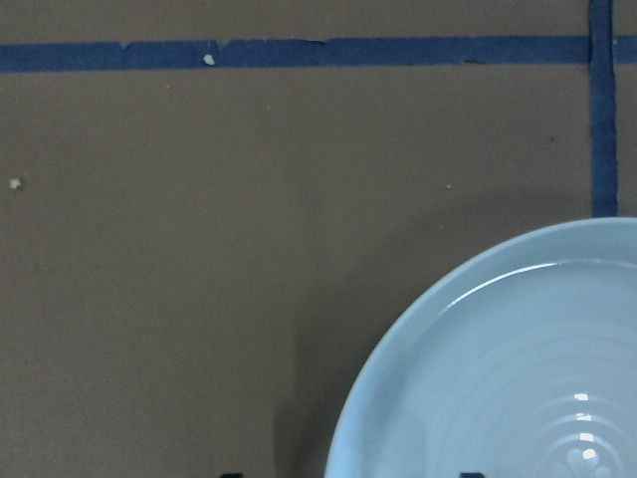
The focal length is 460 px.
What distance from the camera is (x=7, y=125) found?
0.16 m

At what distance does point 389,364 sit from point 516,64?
0.11m

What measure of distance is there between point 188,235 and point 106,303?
3.7cm

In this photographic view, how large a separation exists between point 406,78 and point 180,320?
0.379 ft

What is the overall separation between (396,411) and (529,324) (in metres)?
0.06

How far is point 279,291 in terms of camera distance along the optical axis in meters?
0.16

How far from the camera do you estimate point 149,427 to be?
0.16 meters

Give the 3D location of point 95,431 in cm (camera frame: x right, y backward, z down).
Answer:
(-7.8, -16.2, 6.7)

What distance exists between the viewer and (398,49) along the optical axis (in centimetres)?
16.1

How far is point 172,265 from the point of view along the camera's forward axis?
161 mm

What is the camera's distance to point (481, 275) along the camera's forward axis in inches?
6.28

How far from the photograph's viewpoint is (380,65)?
16.1 cm

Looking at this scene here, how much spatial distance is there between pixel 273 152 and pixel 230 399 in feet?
0.29

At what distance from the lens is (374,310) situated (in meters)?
0.16

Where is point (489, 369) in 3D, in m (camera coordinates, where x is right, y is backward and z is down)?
(0.060, -0.163, 0.045)

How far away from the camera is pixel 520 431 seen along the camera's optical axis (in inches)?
6.43

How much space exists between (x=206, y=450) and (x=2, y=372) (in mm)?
76

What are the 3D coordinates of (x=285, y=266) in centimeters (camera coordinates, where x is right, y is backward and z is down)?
(-1.2, -16.2, 0.9)
